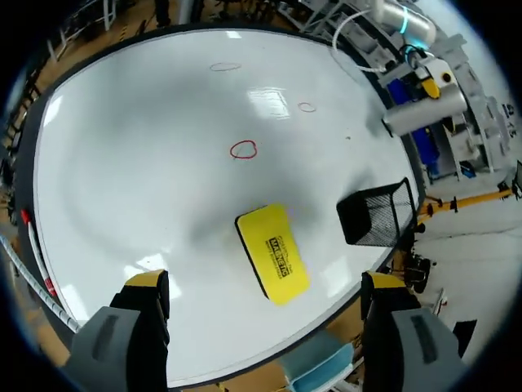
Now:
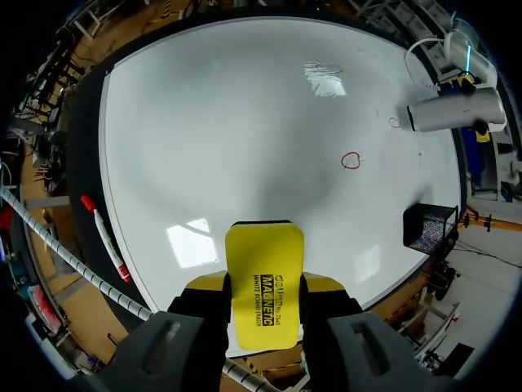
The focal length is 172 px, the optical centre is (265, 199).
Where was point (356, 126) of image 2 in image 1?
[251, 114]
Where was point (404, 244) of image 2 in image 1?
[349, 242]
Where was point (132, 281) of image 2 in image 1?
[56, 295]
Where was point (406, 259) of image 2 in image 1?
[358, 259]
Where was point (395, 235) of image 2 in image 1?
[330, 233]
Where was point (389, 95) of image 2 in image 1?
[301, 83]
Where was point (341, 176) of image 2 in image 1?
[231, 169]
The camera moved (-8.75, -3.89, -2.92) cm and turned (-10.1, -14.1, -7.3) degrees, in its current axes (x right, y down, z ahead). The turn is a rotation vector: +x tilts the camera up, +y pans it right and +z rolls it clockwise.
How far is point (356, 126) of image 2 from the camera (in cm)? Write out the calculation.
Match in image 1: (251, 114)
Lens distortion: too large to triangulate
Depth by eye ≈ 21.4 cm
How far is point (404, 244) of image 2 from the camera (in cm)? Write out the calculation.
Match in image 1: (349, 242)
Lens distortion: too large to triangulate
Depth by eye ≈ 23.9 cm
